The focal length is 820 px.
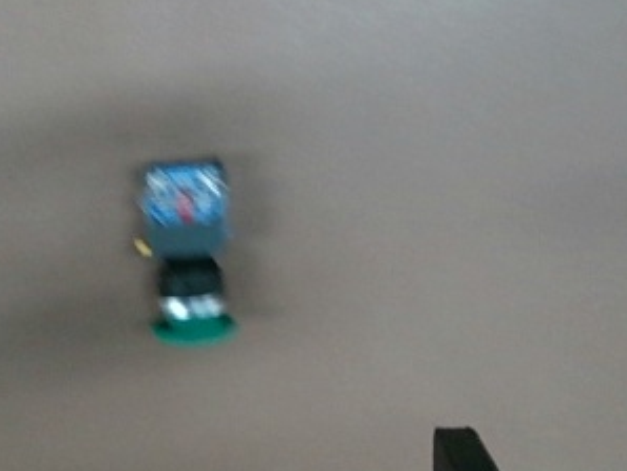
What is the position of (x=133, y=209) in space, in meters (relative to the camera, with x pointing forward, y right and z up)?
(0.364, -0.081, 0.012)

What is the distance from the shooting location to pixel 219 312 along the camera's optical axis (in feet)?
1.17

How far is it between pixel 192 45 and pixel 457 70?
11.7 centimetres

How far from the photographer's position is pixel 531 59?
0.36 m

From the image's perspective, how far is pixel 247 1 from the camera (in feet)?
1.13

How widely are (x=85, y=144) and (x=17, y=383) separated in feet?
0.39

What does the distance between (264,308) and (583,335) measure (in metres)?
0.15

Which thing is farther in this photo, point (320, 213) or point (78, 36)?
point (320, 213)

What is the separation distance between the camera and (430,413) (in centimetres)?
39.6

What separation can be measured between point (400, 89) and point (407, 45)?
0.064 feet

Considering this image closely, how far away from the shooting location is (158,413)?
15.27 inches

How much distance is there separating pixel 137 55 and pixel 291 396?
0.17 m

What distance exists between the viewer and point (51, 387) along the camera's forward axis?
381 mm

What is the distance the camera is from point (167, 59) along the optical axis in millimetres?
349

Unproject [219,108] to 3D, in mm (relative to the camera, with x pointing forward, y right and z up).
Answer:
(356, -42, 57)

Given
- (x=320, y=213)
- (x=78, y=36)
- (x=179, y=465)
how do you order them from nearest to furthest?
(x=78, y=36), (x=320, y=213), (x=179, y=465)

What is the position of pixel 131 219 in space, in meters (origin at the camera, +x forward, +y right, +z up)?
(0.365, -0.083, 0.007)

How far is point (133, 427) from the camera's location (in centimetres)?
38.9

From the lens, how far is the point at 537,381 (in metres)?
0.40

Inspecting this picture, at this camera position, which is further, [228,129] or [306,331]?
[306,331]

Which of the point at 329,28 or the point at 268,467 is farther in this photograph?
the point at 268,467

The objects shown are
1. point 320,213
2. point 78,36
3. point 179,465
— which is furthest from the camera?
point 179,465

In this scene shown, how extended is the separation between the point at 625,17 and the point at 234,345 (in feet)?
0.75
